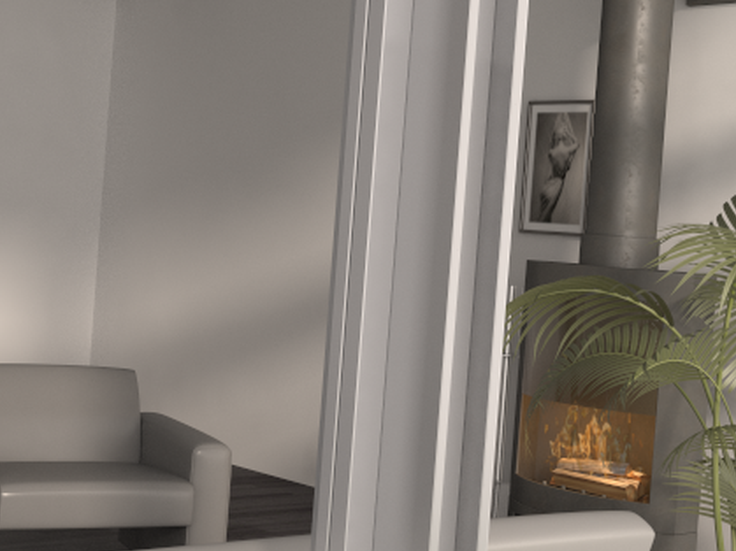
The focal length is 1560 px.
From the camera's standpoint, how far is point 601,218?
5.57 m

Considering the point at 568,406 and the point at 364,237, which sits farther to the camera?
the point at 568,406

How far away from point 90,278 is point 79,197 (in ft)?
1.64

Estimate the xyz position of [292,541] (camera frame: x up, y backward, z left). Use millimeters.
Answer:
(-491, -2891, 138)

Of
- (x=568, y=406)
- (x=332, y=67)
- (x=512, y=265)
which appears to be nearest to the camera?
(x=568, y=406)

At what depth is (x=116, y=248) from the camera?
9.46 meters

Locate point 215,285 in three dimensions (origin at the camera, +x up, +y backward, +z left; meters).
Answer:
(-0.05, -8.63, 0.84)

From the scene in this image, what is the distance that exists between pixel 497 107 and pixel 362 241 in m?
0.29

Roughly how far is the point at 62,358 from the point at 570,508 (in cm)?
476

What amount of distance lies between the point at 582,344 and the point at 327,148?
9.91 ft

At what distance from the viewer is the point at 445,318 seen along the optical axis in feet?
7.56

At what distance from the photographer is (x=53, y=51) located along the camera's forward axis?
9.35 meters

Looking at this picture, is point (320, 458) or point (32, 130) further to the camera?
point (32, 130)

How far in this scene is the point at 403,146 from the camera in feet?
7.85

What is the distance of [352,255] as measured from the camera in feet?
7.84

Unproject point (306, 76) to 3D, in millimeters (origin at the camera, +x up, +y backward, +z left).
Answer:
(1032, -8069, 315)

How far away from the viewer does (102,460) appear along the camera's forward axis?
19.0ft

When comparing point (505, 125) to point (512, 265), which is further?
point (512, 265)

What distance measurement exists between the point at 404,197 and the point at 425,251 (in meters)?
0.10

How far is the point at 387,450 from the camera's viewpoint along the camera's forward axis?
239 cm

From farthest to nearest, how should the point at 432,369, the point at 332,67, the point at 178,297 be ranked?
1. the point at 178,297
2. the point at 332,67
3. the point at 432,369

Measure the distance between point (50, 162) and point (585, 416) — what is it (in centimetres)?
454

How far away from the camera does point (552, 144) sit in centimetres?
666
